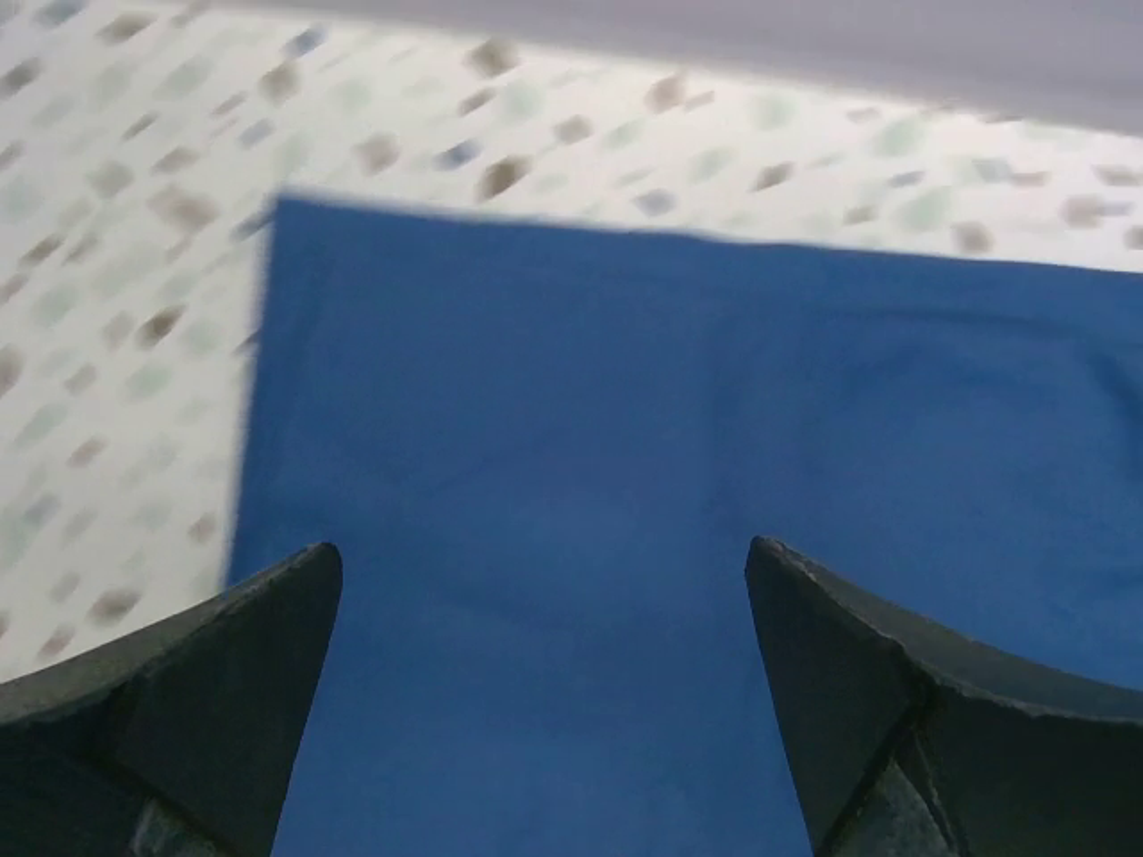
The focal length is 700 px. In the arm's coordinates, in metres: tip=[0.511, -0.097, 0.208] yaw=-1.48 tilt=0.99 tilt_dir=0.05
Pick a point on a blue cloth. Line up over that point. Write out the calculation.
Blue cloth: pixel (542, 429)
Where the gripper would land: (534, 543)
Gap right in the image ≈ 0.003 m
Gap up in the image ≈ 0.055 m
Image right, in the arm's axes = (cos(yaw), sin(yaw)) = (cos(-1.48), sin(-1.48)) = (0.091, -0.996)
Image up, in the arm's axes = (-sin(yaw), cos(yaw)) = (0.996, 0.091)
Move = gap right × image right + gap up × image up = 0.003 × (0.091, -0.996) + 0.055 × (0.996, 0.091) = (0.055, 0.002) m
Target = tip + move = (0.511, -0.097) + (0.055, 0.002) = (0.566, -0.095) m
Distance to move = √(0.055² + 0.002²) = 0.055 m
Lined up to begin with (within 0.02 m)? 0.055 ≥ 0.02, so no
